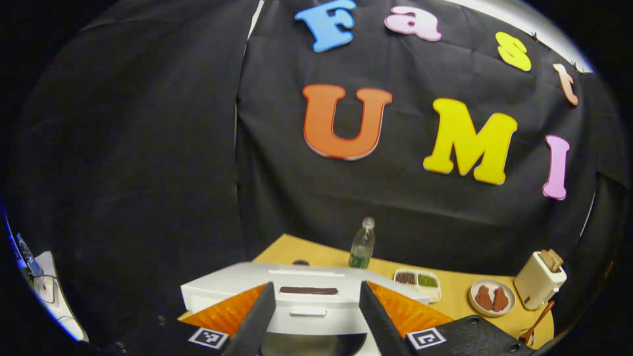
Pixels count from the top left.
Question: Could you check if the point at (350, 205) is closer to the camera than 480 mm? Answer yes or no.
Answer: No

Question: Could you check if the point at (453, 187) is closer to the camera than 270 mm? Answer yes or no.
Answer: No

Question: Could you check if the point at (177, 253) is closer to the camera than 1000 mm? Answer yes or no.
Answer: Yes

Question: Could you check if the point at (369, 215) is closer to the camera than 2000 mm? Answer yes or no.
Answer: Yes

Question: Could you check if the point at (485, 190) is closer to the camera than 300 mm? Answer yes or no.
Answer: No

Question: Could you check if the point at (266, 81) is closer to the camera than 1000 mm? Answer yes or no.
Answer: Yes

